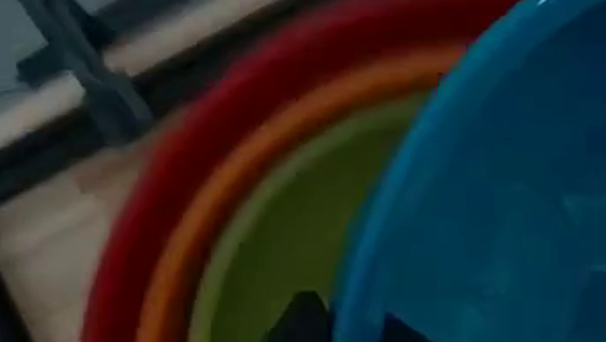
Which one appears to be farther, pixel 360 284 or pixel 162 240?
pixel 162 240

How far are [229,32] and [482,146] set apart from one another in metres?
0.197

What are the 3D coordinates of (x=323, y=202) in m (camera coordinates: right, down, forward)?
(0.007, 0.012, 0.204)

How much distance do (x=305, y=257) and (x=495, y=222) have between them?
94mm

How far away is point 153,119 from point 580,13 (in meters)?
0.221

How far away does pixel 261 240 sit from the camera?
0.196 m

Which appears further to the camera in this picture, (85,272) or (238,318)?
(85,272)

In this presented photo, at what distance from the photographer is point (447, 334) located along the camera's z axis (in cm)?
11.9

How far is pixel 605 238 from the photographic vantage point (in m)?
0.138

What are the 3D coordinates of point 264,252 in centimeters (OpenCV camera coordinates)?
(-1.3, 2.8, 19.8)

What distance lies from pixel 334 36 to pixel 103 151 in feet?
0.481

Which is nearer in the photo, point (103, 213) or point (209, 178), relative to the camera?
point (209, 178)

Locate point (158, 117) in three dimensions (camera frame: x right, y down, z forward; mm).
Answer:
(-71, -26, 285)

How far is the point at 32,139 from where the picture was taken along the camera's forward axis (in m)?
0.279

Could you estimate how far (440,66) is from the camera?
19.7 centimetres

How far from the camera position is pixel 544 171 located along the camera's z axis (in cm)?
12.8

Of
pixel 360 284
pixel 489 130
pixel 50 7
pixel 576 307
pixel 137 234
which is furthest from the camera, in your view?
pixel 50 7

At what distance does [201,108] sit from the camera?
0.625 feet

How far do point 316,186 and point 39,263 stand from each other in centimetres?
16.2

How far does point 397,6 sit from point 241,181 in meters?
0.076

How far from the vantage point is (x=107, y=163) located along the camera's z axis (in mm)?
284

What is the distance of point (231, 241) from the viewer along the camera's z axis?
19.2 cm

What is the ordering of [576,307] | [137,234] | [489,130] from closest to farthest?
[489,130] → [576,307] → [137,234]
